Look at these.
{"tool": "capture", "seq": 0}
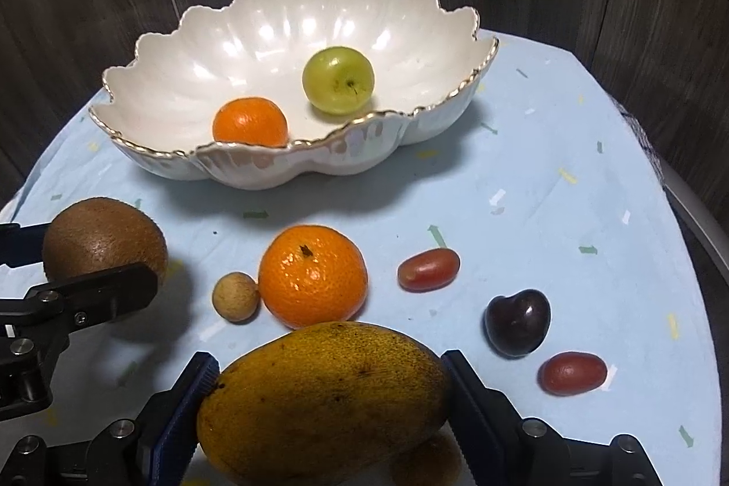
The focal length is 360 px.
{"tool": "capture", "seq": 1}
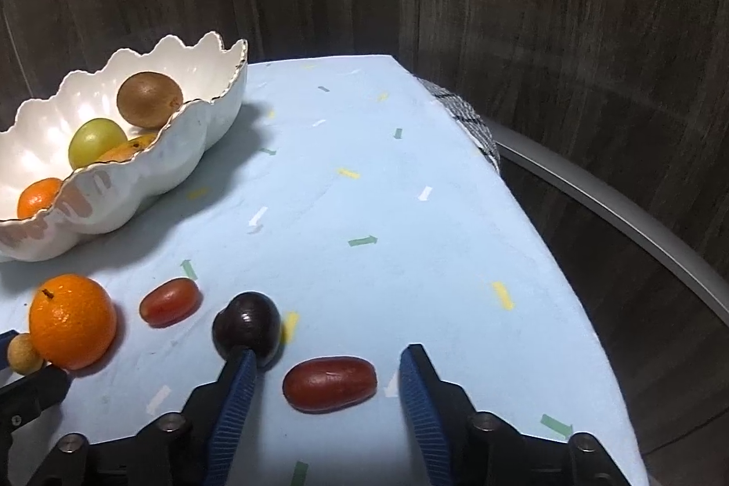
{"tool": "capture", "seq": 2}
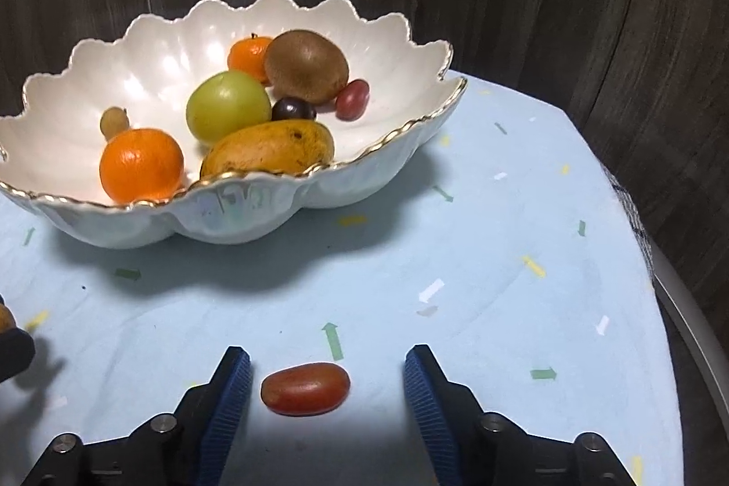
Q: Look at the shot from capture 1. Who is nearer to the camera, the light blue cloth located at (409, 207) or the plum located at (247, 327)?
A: The plum
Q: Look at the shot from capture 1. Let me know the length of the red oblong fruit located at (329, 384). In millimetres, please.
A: Roughly 33 millimeters
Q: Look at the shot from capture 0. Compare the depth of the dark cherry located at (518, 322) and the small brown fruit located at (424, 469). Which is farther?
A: The dark cherry
